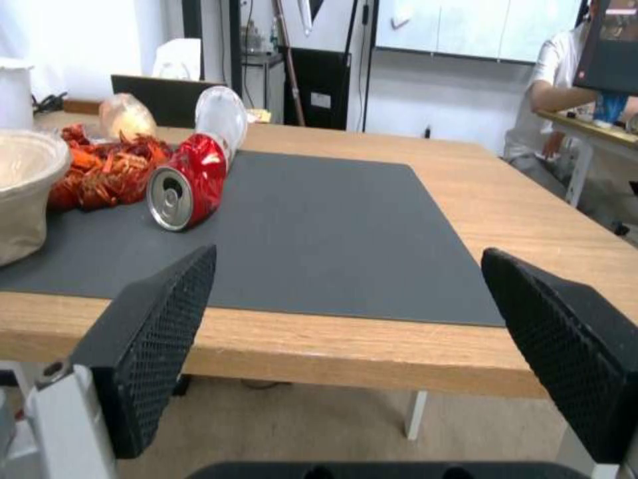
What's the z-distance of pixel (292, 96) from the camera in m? Around 2.64 m.
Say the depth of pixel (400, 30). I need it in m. Around 2.24 m.
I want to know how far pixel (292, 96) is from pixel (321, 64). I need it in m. Around 0.30 m.
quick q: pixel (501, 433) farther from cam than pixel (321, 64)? Nope.
